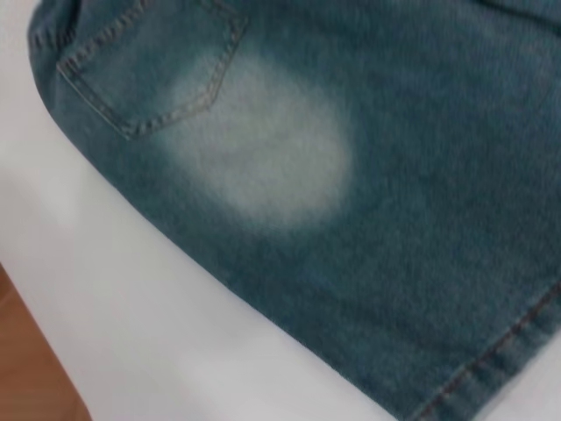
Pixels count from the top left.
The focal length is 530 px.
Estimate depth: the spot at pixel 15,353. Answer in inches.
13.0

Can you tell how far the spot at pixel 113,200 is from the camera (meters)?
0.354

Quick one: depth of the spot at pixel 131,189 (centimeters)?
34.7

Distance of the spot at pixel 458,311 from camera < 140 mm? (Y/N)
N

